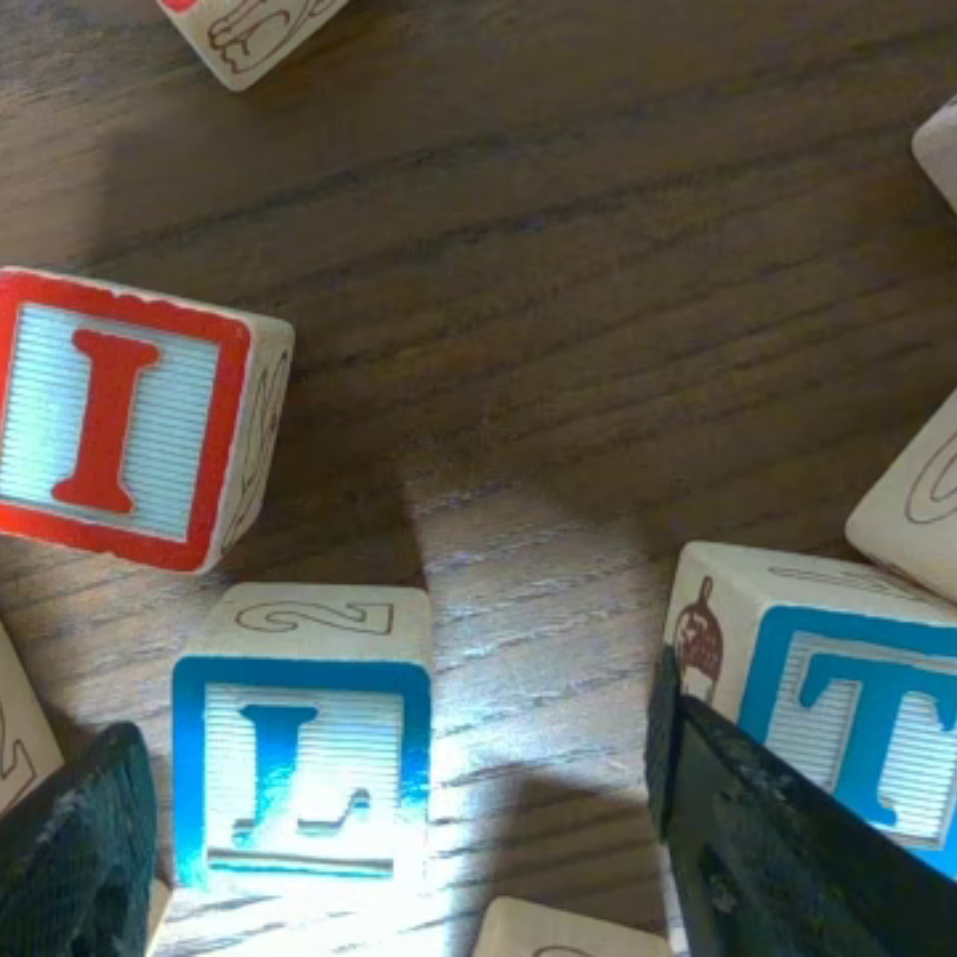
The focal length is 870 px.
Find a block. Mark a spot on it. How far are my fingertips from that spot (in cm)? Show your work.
Where the fingertips would meet: pixel (382, 791), depth ≈ 9.5 cm
Block: pixel (131, 384), depth ≈ 9.5 cm
Forward = object depth - fingertip depth = 9.5 - 9.5 = 0.0 cm
Right of the fingertips ≈ -2.8 cm
Down from the fingertips ≈ -4.5 cm
Straight-line distance = √(forward² + right² + down²) = √(0.0² + (-2.8)² + (-4.5)²) = 5.3 cm
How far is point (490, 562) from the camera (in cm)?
12.7
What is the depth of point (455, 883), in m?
0.14
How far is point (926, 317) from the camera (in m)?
0.12
